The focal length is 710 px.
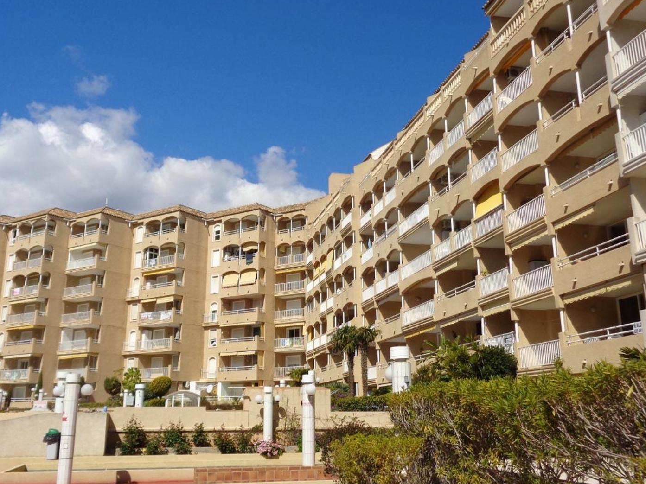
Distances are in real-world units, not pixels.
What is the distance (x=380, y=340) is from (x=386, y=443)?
1170 inches

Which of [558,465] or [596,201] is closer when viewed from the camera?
[558,465]

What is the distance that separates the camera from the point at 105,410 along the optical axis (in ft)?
90.3

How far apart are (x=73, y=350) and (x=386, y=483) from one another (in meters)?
55.5

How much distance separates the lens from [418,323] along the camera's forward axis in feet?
123

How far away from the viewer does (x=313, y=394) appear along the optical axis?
20708mm

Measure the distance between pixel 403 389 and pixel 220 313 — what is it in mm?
46369

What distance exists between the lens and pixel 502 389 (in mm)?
11016

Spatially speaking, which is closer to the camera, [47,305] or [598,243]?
[598,243]

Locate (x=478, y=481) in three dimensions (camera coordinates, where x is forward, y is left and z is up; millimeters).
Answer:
(11563, -2493, -3838)

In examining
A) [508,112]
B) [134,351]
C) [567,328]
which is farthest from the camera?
[134,351]

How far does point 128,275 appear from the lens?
66.6 meters

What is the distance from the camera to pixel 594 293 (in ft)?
74.9

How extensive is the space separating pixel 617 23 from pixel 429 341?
798 inches

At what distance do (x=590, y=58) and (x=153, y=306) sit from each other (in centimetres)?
4852

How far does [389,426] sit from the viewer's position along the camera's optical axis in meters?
25.9

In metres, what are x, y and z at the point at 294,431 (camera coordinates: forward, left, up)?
(27.67, 1.10, -7.31)

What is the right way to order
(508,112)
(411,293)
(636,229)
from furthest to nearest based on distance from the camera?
(411,293), (508,112), (636,229)

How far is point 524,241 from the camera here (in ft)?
90.4

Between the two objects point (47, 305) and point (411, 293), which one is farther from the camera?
point (47, 305)

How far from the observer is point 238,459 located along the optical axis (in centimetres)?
2302

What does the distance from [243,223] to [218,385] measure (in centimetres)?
1510

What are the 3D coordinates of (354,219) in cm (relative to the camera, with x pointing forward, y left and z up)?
(5017, -227, 158)
